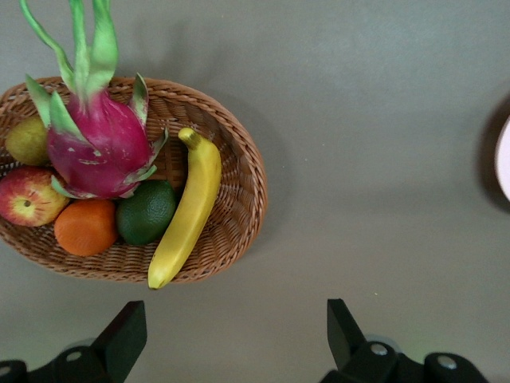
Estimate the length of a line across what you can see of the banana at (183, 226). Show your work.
Real span ≈ 17.1 cm
Edges: (172, 278), (203, 137)
Span in the image = sqrt((203 - 172)^2 + (278 - 137)^2) = 144 px
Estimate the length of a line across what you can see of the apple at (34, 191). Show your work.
Real span ≈ 6.9 cm
Edges: (34, 166), (34, 226)
Span in the image = 226 - 166 = 60 px
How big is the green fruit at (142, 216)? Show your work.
Real span ≈ 8.0 cm
Edges: (121, 235), (173, 190)
Span in the image = sqrt((173 - 121)^2 + (235 - 190)^2) = 69 px
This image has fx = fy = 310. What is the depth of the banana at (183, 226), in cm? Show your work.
Distance from the camera = focal length * real span / span in the image = 310 * 17.1 / 144 = 36.8 cm
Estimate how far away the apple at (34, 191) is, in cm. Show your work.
Distance from the camera = focal length * real span / span in the image = 310 * 6.9 / 60 = 35.6 cm
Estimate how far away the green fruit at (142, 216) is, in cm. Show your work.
Distance from the camera = focal length * real span / span in the image = 310 * 8.0 / 69 = 35.9 cm
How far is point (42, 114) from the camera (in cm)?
28.7
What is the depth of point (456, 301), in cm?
47.0
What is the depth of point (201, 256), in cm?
39.8
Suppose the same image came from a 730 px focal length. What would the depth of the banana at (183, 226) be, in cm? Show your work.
Distance from the camera = focal length * real span / span in the image = 730 * 17.1 / 144 = 86.7 cm
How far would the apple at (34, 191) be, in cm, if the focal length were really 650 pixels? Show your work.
Distance from the camera = focal length * real span / span in the image = 650 * 6.9 / 60 = 74.8 cm
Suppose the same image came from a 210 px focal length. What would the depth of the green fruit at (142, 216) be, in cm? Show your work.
Distance from the camera = focal length * real span / span in the image = 210 * 8.0 / 69 = 24.3 cm
